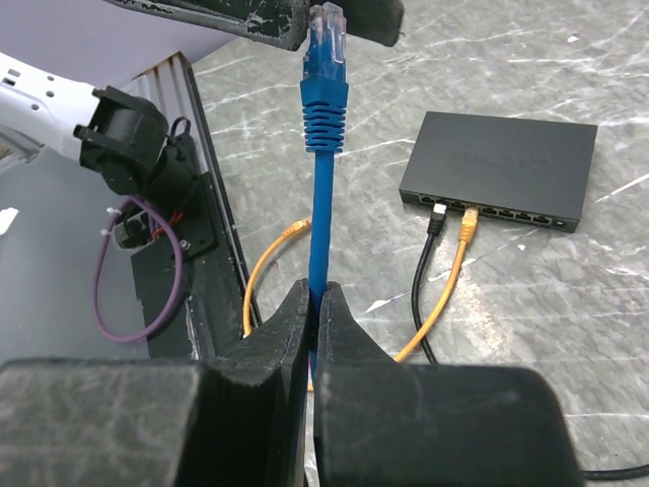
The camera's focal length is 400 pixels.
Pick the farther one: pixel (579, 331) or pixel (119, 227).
pixel (119, 227)
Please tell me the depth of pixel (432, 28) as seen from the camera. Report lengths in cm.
51
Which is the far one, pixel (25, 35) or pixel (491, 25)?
pixel (25, 35)
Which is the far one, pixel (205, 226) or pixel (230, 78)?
pixel (230, 78)
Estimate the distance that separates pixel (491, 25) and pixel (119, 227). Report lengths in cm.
52
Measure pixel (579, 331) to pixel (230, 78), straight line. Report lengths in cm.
55
